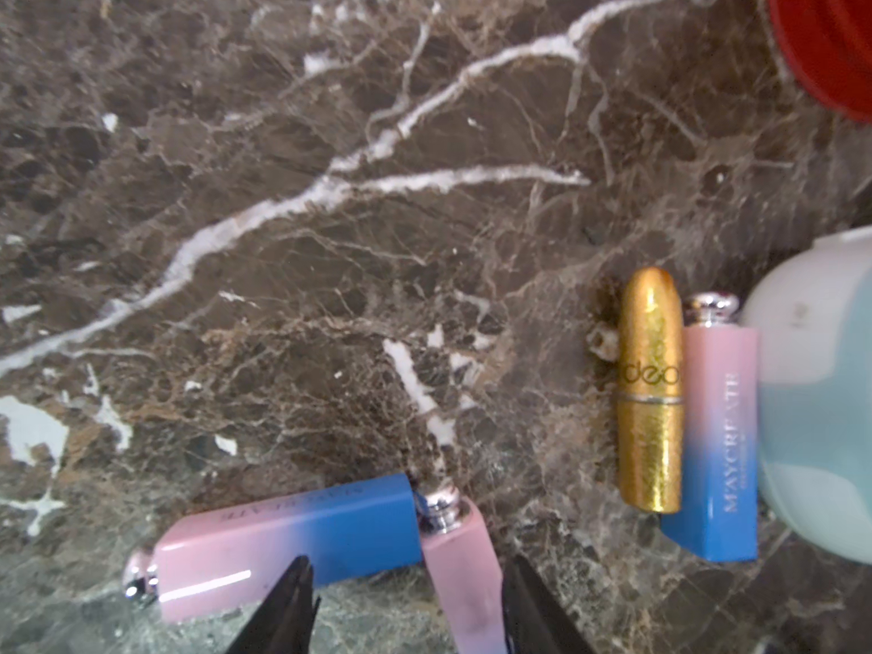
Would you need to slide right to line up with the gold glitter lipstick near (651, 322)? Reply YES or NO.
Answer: YES.
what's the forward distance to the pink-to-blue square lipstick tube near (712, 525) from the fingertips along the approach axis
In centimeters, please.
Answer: 2.1 centimeters.
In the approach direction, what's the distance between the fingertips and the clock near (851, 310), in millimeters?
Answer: 41 millimeters.
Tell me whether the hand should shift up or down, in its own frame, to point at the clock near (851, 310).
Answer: Up.
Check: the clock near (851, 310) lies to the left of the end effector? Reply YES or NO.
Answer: NO.
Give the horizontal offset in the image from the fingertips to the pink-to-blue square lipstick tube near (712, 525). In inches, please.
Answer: Right by 3.8 inches.
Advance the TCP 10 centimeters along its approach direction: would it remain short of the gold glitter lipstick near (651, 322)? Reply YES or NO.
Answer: NO.
